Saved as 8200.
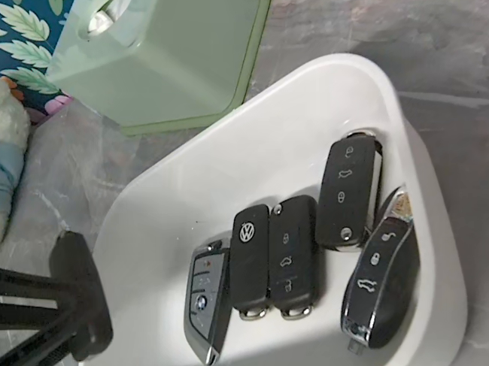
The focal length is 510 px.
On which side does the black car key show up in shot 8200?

right

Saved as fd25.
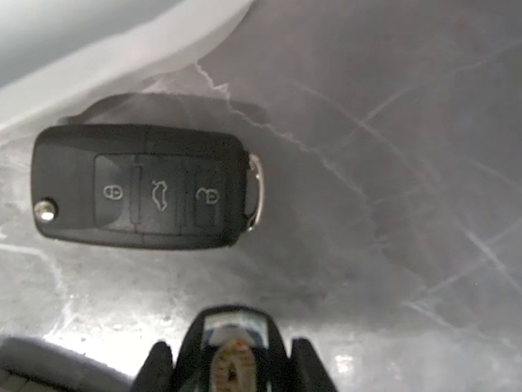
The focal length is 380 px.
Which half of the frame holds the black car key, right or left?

left

